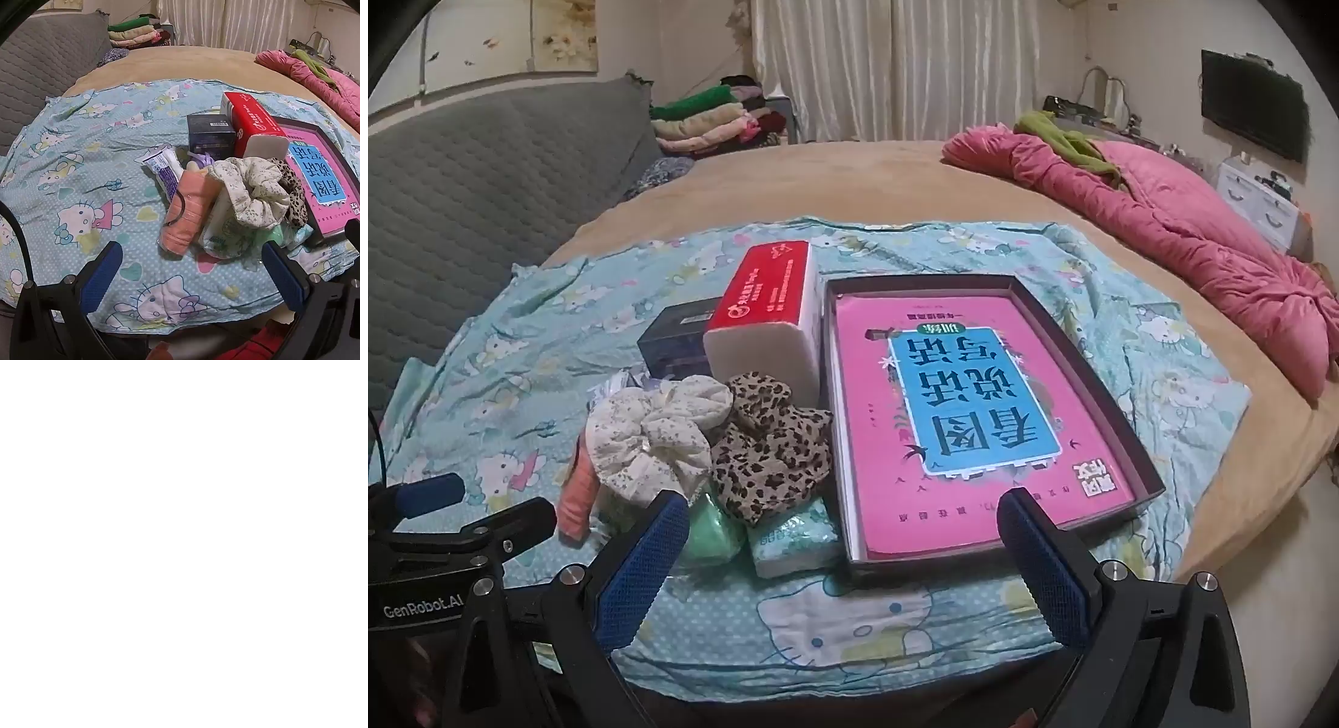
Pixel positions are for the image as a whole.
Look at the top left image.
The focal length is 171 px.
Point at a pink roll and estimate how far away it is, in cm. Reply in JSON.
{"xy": [187, 210], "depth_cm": 18.8}
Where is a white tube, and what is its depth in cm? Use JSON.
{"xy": [164, 169], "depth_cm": 24.4}
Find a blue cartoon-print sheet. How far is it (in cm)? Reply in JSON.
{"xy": [70, 166], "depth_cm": 27.9}
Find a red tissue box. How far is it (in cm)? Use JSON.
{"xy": [253, 119], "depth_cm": 24.1}
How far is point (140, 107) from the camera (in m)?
0.41
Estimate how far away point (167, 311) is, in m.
0.17
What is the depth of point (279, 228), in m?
0.19
